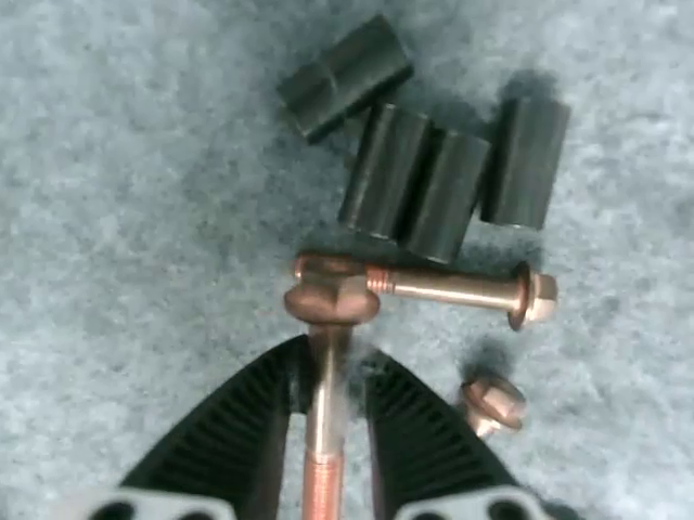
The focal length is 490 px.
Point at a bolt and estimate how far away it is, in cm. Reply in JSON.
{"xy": [495, 405], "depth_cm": 14.1}
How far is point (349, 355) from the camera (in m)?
0.116
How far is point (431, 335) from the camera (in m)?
0.150
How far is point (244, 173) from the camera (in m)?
0.140
